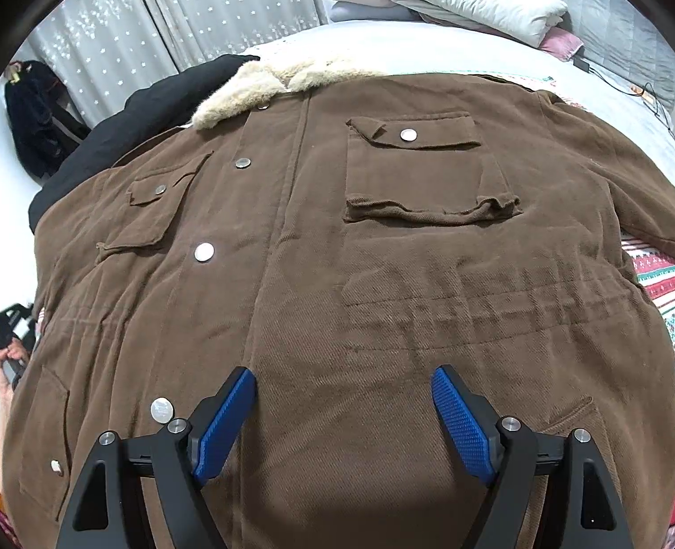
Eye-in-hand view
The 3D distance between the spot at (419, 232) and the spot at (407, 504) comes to 0.143 meters.
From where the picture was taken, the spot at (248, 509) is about 0.092 meters away.
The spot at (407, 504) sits 0.085 meters from the camera.
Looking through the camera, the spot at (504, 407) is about 0.097 meters away.
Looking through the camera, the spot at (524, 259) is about 0.128 meters away.
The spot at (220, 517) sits 0.092 meters from the camera.
